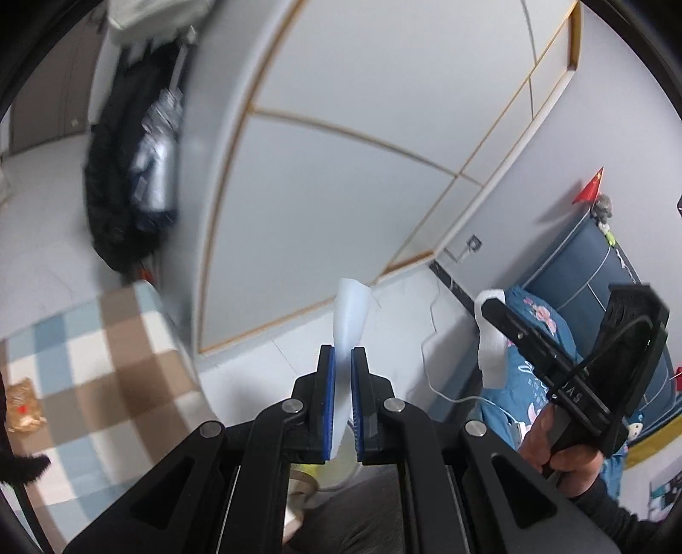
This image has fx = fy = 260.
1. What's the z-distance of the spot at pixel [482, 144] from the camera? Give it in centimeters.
about 69.8cm
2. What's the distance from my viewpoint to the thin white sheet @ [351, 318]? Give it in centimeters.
about 13.4cm
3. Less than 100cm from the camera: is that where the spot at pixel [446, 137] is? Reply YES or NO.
YES
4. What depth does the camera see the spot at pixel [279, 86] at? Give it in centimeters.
about 21.5cm
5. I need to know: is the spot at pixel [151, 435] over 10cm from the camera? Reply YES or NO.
YES
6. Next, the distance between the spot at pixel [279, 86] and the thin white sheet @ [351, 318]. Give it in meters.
about 0.258m
